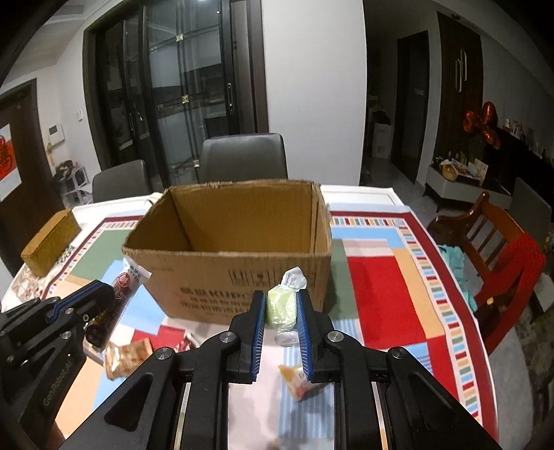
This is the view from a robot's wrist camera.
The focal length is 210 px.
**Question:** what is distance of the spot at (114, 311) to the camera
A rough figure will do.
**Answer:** About 12 centimeters

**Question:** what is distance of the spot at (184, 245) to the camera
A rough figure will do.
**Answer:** About 35 centimeters

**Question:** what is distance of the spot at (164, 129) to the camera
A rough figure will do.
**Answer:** About 129 centimeters

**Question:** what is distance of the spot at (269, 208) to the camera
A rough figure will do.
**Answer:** About 32 centimeters

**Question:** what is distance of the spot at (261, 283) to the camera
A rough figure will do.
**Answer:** About 20 centimeters

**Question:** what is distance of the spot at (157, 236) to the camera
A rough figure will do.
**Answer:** About 27 centimeters

